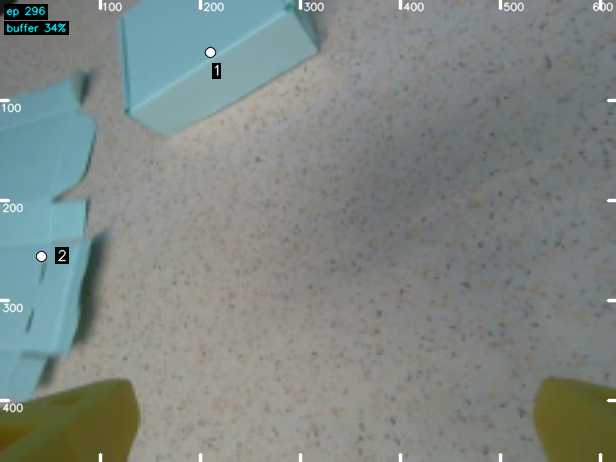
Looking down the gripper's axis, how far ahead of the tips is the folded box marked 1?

about 0.240 meters

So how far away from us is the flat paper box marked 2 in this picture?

about 0.377 meters

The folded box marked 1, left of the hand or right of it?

left

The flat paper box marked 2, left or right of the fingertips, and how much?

left by 0.276 meters

